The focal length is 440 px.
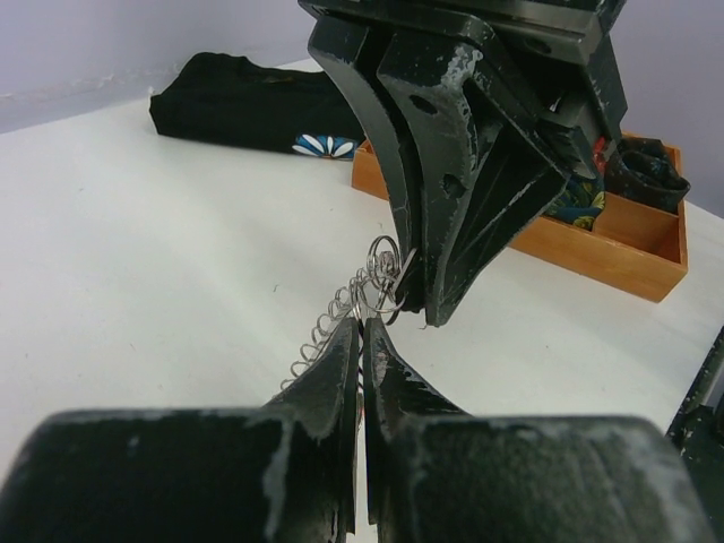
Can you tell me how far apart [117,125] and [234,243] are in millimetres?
275

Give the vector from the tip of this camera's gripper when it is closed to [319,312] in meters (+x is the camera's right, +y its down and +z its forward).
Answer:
(-0.040, 0.017, 0.232)

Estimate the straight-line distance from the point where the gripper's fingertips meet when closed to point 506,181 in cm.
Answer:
7.3

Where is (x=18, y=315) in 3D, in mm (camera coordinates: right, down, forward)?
(-279, 35, 347)

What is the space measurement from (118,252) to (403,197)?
35.1 cm

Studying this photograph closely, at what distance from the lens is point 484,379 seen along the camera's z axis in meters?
0.353

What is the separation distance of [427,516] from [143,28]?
709 millimetres

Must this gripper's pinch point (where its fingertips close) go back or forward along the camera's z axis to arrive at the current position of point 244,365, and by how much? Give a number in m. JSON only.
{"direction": "forward", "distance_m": 0.189}

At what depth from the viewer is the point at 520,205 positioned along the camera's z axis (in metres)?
0.171

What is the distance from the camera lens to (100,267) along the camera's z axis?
0.390m

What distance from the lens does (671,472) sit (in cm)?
3.1

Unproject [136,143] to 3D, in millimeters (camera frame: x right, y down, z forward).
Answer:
(-281, -154, 529)

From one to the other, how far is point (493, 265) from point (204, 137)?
14.80 inches

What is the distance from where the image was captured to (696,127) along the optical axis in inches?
22.91

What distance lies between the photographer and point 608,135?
14.2 centimetres

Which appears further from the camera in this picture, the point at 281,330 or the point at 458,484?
the point at 281,330

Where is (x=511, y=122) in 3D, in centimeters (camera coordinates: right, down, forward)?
(3.8, -3.9, 11.5)

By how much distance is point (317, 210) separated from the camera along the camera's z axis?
47.6 centimetres

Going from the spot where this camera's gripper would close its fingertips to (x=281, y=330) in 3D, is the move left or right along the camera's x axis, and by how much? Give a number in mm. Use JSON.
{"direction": "left", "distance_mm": 70}

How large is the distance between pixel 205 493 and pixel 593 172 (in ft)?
0.531

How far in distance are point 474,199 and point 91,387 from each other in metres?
0.304

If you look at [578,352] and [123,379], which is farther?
[578,352]

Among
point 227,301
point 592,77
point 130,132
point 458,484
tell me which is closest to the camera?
point 458,484

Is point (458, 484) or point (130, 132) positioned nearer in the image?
point (458, 484)

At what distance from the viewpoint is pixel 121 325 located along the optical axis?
35.1 centimetres

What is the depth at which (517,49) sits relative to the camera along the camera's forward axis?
97mm

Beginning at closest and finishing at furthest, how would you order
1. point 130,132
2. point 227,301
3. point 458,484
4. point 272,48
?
point 458,484 < point 227,301 < point 130,132 < point 272,48
